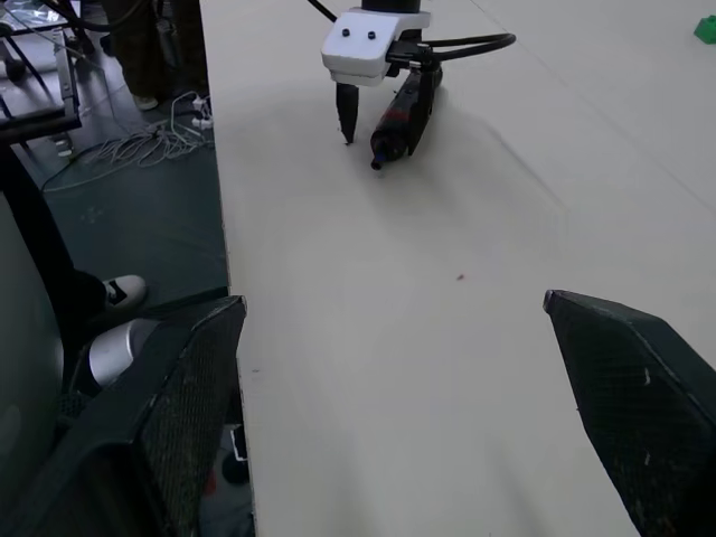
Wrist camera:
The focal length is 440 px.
Query: In terms of distance from the camera, does the spot at pixel (256, 119) exceed the screwdriver seen at (403, 111)? Return a boolean.
Result: true
Query: In this picture, how far from the camera is the spot at pixel (660, 495)? (Unit: centimetres) Leave out the unit.
Result: 6.5
Query: How far into the scene is the spot at pixel (228, 204), counting from the camera? (Unit: centimetres) Leave out the unit.
Result: 38.3
